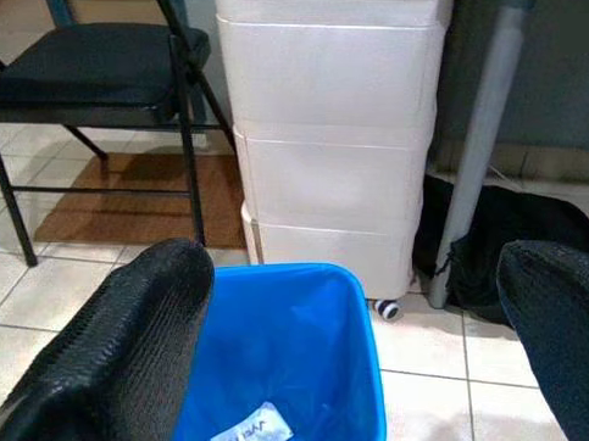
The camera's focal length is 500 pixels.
(1) Work out how far the point at (170,43) is from the point at (88,132).
A) 147.2 centimetres
B) 76.6 centimetres
Solution: B)
(2) how far apart the point at (298,241) and the point at (271,227)
A) 1.6 centimetres
B) 3.6 centimetres
C) 5.4 centimetres
D) 2.4 centimetres
Solution: C)
(3) What's the distance to the point at (298,241) from the camera position?
A) 156.0 centimetres
B) 87.6 centimetres
Solution: B)
(4) Checking: how far is the point at (33,200) from the point at (143,119)?
A) 104.3 centimetres
B) 59.5 centimetres
Solution: B)
(5) camera distance: the point at (143,119) less than the point at (33,200)?
A) No
B) Yes
Solution: B)
(6) Checking: how far is the point at (88,132) from my camera right now?
A) 287.4 centimetres
B) 80.3 centimetres
C) 151.9 centimetres
Solution: C)
(7) How much distance separates the camera from the point at (170,43)?
A) 157.2 centimetres
B) 48.0 centimetres
C) 86.9 centimetres
Solution: C)
